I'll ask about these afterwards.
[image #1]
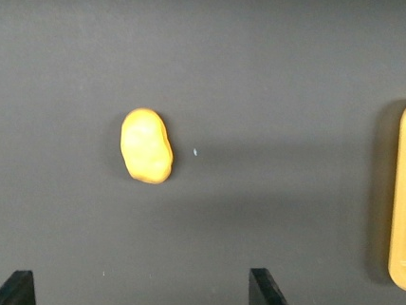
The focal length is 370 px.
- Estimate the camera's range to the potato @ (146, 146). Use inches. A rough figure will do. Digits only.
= 17
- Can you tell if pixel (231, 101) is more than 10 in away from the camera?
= Yep
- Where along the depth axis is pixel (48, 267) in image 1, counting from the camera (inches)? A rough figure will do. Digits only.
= 20
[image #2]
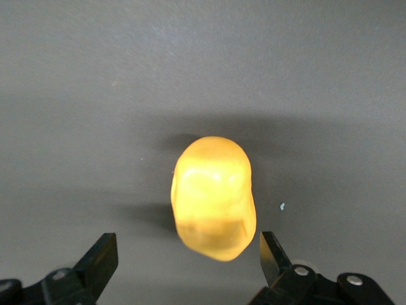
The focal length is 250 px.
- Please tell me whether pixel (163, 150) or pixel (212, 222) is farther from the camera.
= pixel (163, 150)
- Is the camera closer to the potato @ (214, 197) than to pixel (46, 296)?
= Nope
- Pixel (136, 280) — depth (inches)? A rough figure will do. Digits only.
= 9
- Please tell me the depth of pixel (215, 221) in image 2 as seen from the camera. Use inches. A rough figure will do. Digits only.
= 6
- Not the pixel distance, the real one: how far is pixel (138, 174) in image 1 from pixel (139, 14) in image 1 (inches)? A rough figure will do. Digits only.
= 8
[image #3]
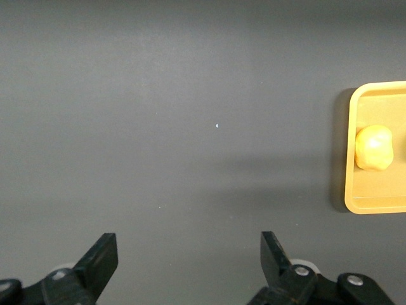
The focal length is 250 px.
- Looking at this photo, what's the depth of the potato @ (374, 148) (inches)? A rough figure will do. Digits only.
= 18
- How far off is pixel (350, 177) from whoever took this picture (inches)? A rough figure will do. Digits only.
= 19
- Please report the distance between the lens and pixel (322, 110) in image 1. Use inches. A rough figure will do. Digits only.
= 20
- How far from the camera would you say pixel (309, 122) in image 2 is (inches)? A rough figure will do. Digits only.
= 8
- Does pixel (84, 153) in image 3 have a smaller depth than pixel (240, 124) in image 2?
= Nope
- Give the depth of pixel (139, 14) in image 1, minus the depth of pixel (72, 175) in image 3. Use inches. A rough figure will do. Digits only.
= -3
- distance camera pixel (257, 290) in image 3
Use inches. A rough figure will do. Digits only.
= 23
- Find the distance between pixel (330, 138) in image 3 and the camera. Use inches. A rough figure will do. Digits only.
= 20
